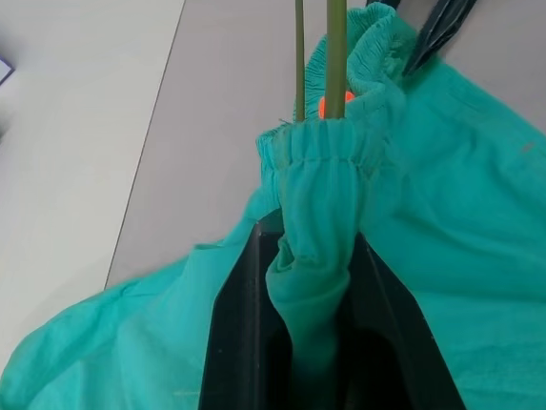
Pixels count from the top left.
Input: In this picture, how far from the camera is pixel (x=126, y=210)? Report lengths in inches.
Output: About 12.1 inches.
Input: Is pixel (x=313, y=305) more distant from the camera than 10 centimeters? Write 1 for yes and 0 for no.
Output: 0
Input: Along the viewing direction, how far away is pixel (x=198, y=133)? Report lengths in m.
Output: About 0.313 meters.
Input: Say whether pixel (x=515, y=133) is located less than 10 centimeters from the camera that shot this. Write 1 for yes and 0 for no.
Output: 0
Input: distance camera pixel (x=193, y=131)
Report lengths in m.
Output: About 0.315 meters.
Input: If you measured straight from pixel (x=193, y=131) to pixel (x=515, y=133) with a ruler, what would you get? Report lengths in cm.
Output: About 23.2 centimeters.
